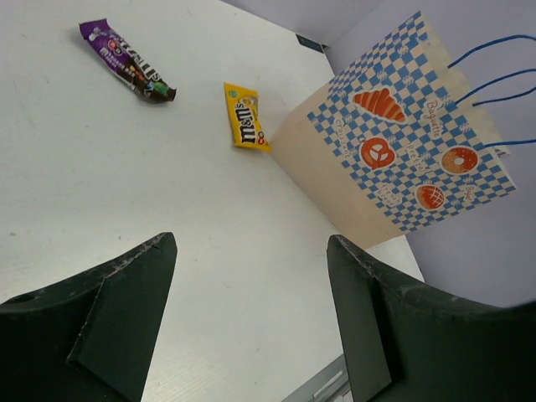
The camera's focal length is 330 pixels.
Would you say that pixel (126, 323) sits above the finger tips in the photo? No
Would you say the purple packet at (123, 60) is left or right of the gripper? Left
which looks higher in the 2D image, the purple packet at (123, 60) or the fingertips The purple packet at (123, 60)
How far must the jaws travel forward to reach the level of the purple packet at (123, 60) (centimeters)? About 33.3 cm
